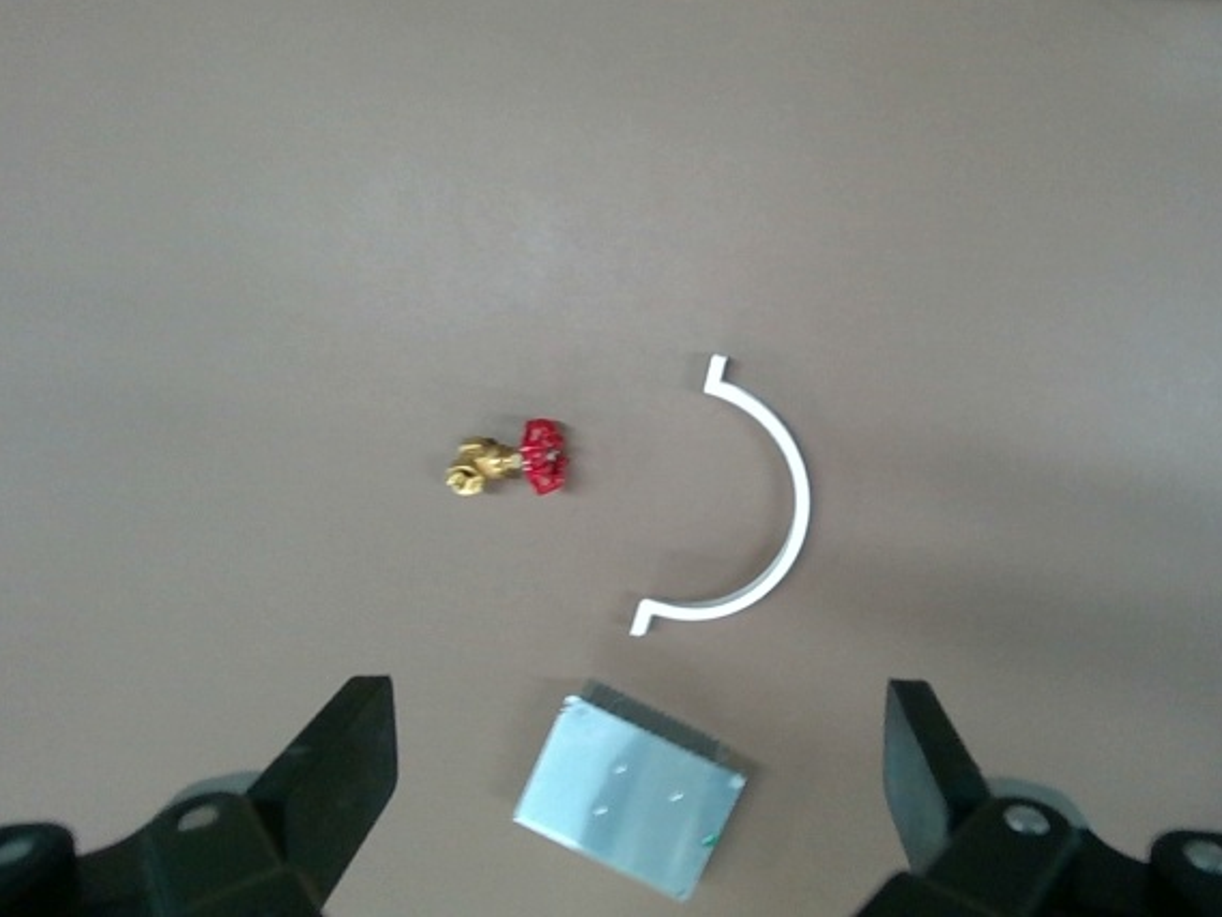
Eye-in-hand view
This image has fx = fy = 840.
Set the gripper width for the grey metal box: how wide is it?

13.2cm

Please tell me the depth of the grey metal box as seen from the camera.

55.7cm

how far away is the red valve from the camera in this shot

56.1cm

